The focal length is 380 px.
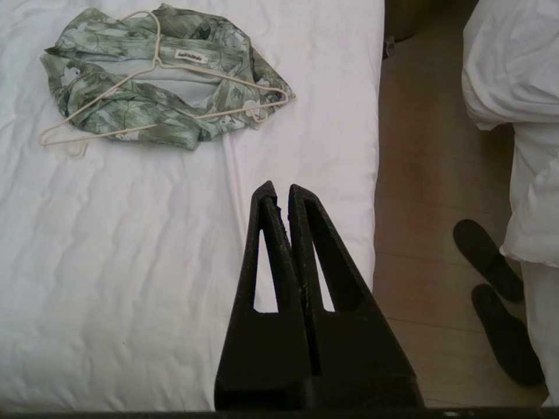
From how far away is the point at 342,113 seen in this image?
66.2 cm

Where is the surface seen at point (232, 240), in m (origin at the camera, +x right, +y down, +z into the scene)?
(-0.069, 0.044, 0.537)

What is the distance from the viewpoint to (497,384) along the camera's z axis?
3.499 feet

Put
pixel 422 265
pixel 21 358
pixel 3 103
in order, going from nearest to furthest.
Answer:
pixel 21 358 → pixel 3 103 → pixel 422 265

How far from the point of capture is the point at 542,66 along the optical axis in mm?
876

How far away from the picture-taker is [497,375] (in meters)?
1.079

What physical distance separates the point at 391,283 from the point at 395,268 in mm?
52

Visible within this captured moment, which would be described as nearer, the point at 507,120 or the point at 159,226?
the point at 159,226

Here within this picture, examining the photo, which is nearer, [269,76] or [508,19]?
[269,76]

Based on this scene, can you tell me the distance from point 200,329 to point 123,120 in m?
0.352

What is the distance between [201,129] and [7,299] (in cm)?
36.4

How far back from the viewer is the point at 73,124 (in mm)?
595

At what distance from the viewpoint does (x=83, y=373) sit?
1.490ft

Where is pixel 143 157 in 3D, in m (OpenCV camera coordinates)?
(-0.219, -0.083, 0.586)

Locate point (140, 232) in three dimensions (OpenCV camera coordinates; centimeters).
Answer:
(-20.4, 3.3, 53.3)

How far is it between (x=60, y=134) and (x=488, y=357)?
120.9cm

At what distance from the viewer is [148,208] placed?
551 millimetres

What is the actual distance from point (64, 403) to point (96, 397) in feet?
0.136

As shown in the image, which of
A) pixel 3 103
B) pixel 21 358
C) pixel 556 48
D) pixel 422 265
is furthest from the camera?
pixel 422 265

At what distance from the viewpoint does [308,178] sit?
594 mm

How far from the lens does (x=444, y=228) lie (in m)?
1.247

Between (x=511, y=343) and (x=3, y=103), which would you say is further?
(x=511, y=343)

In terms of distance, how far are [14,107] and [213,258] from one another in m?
0.442
